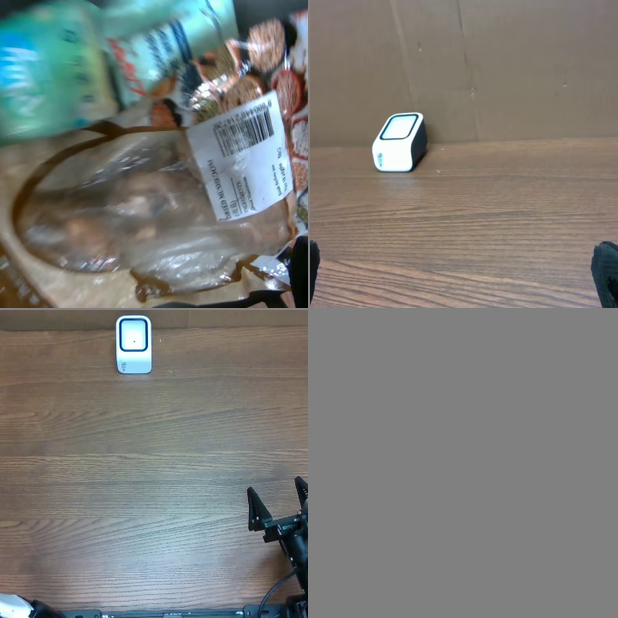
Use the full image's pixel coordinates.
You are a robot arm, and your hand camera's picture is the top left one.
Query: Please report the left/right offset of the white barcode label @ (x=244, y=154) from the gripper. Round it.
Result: Right 0.05 meters
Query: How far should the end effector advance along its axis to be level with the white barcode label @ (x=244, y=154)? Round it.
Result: 0.03 meters
